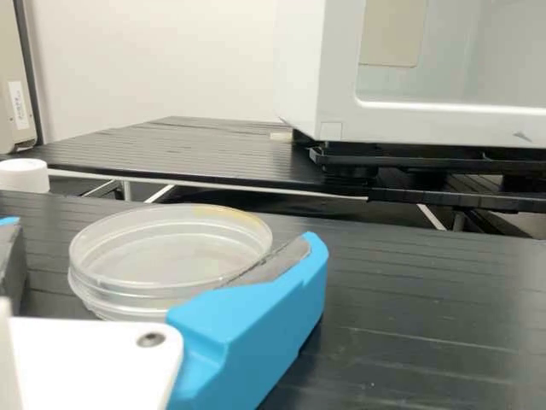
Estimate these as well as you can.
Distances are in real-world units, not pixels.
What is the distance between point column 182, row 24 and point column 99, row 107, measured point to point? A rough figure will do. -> About 0.29 meters.
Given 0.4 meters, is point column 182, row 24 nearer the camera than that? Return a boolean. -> False
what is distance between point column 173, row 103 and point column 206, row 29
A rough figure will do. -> About 0.18 meters.
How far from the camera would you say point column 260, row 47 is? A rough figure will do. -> About 0.86 meters.
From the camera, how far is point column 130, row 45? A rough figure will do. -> About 0.89 meters.
